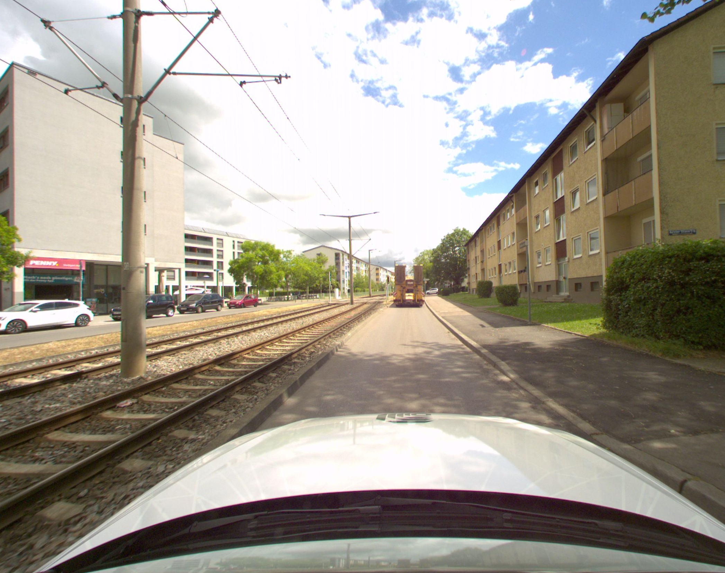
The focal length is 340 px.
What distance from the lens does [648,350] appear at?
5833 mm

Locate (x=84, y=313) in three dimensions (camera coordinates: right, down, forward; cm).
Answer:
(-1473, 142, 1981)

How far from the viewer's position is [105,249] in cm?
2804

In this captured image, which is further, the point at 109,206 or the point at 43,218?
the point at 109,206

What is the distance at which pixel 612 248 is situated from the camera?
14.6 m

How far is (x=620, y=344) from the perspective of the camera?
6.53 meters

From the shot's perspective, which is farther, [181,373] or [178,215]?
[178,215]

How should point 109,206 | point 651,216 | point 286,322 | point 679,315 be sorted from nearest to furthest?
point 679,315 → point 651,216 → point 286,322 → point 109,206

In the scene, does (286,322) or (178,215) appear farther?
(178,215)

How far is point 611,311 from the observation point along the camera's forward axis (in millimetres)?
7365

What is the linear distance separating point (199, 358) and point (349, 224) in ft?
99.2

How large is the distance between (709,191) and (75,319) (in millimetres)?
29212

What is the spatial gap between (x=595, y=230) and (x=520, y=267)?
13468mm

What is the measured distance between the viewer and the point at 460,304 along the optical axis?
88.2ft

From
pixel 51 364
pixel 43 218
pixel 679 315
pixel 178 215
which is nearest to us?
pixel 679 315

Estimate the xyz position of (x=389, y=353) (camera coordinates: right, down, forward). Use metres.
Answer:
(0.66, 1.53, 7.64)

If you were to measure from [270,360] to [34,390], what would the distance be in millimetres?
3876

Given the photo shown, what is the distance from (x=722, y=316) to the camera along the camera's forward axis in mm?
5270

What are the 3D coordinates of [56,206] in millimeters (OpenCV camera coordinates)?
(-21029, -5510, 25951)

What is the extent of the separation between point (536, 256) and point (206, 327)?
2297cm

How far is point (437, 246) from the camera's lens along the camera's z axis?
69.3 meters

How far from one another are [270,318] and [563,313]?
1547 cm

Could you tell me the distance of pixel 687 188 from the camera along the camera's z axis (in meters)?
10.8
